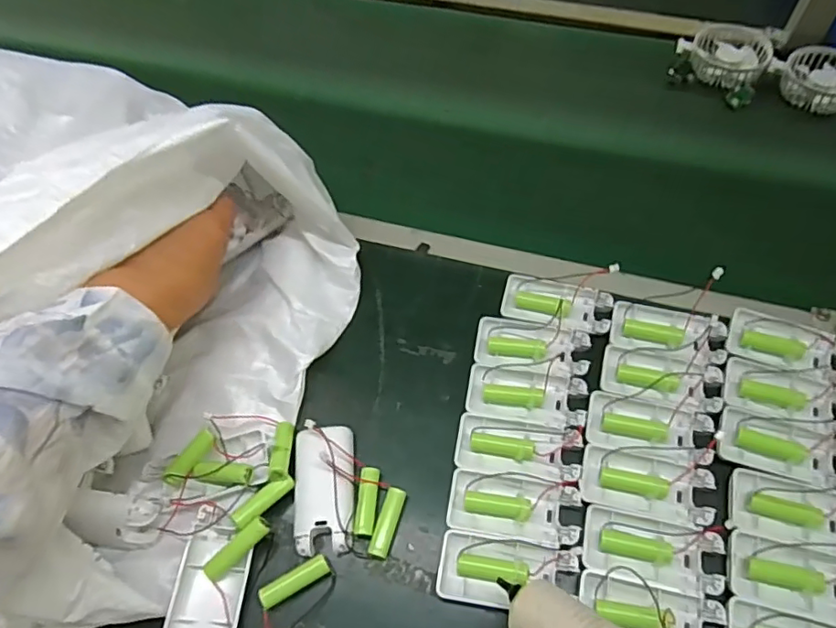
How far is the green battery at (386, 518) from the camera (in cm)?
41.9
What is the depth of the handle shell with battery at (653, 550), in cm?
39.4
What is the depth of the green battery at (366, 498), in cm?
42.7
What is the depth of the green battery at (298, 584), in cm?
40.0
